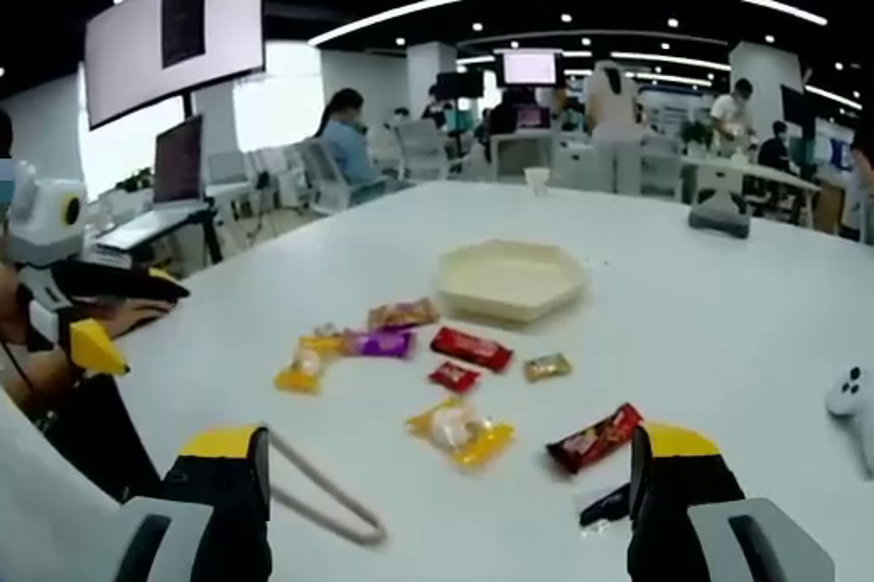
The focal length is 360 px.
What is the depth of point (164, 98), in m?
0.620
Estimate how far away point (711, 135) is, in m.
2.375
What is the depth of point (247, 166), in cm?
409.4
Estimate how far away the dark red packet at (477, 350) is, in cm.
37.8
